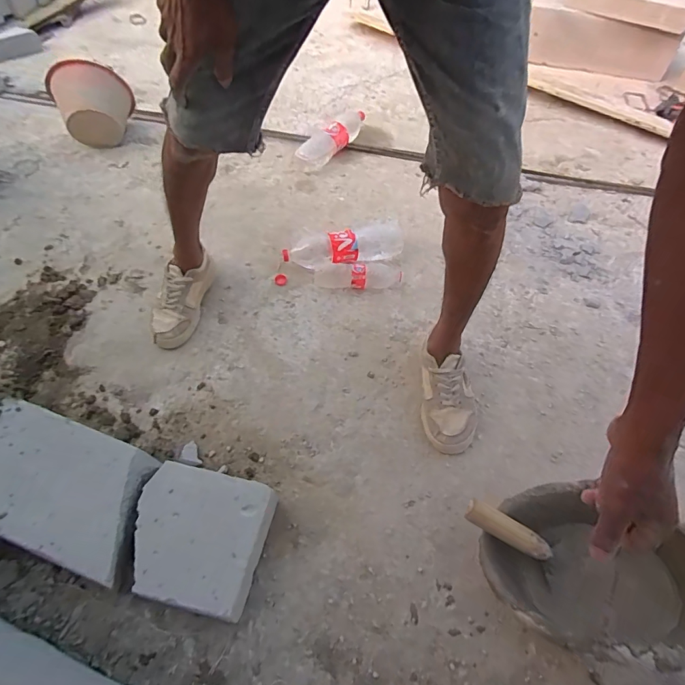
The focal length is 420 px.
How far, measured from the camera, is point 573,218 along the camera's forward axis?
129.2 centimetres

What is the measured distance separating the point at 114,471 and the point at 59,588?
0.646 feet

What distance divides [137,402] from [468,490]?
0.705 meters

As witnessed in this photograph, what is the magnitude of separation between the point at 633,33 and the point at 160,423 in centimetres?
234.9

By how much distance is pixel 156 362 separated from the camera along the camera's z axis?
0.967 meters

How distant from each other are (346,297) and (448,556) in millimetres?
634

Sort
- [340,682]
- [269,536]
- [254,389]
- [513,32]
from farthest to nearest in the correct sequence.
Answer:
[254,389]
[269,536]
[340,682]
[513,32]

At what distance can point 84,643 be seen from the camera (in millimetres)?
644

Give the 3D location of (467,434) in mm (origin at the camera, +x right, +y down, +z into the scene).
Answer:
(248, 182, 829)

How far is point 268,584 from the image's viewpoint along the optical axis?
701 mm

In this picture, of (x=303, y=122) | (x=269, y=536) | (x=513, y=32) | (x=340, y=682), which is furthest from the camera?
(x=303, y=122)

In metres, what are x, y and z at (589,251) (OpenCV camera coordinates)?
(0.706, -0.260, 1.195)

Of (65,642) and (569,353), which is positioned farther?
(569,353)

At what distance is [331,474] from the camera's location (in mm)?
819

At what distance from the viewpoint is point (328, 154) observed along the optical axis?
56.36 inches

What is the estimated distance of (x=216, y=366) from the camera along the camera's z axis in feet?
3.146

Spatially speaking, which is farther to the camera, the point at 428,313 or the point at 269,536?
the point at 428,313

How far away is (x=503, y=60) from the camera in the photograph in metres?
0.462

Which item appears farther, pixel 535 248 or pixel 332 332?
pixel 535 248

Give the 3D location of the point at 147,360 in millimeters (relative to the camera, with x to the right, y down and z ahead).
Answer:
(-451, 42, 968)

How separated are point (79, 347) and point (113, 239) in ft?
1.292

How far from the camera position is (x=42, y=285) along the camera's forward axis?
1101mm

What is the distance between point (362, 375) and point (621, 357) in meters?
0.604
